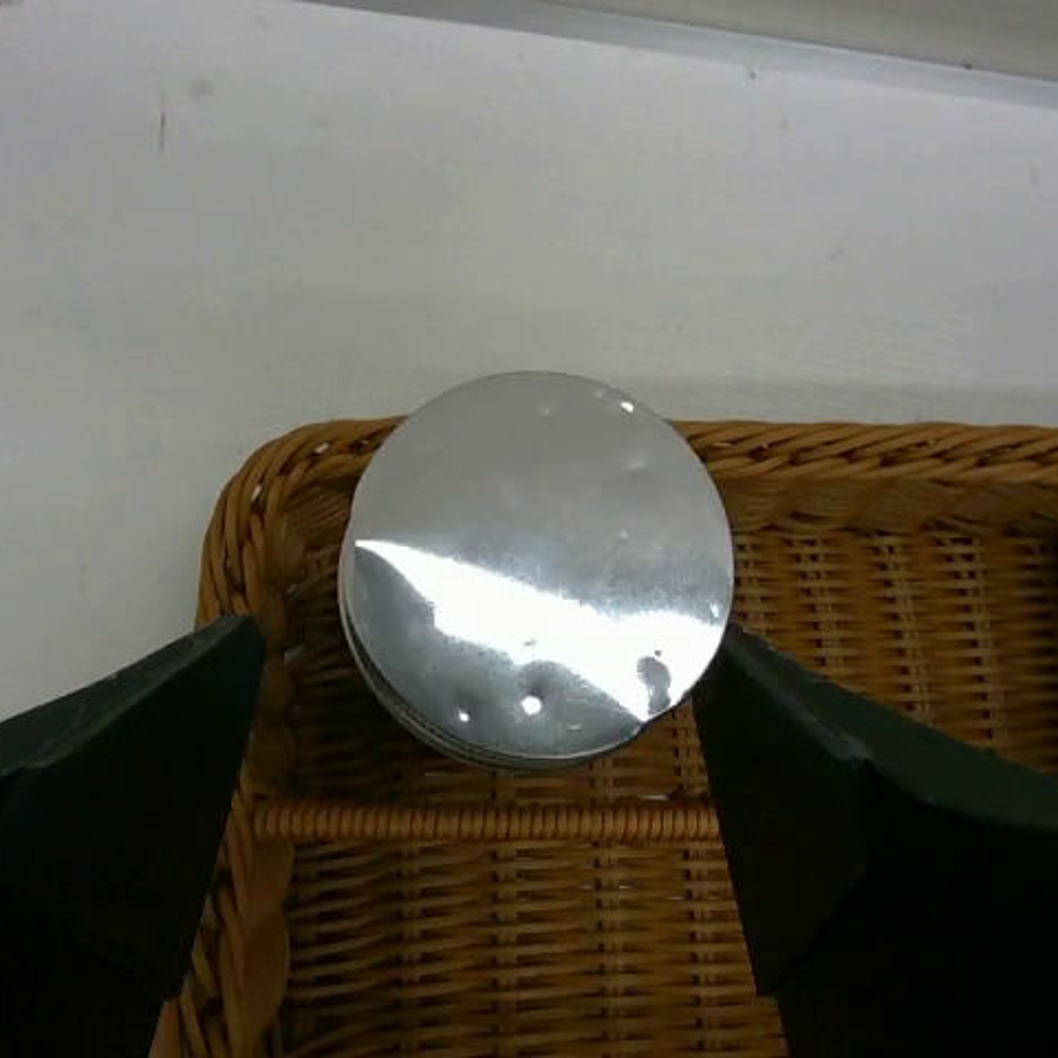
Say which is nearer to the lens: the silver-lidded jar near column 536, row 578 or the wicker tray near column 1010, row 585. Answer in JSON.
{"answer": "silver-lidded jar"}
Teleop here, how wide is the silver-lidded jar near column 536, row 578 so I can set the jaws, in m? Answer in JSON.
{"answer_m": 0.057}
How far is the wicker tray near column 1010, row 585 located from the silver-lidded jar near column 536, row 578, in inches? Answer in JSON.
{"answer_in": 8.9}
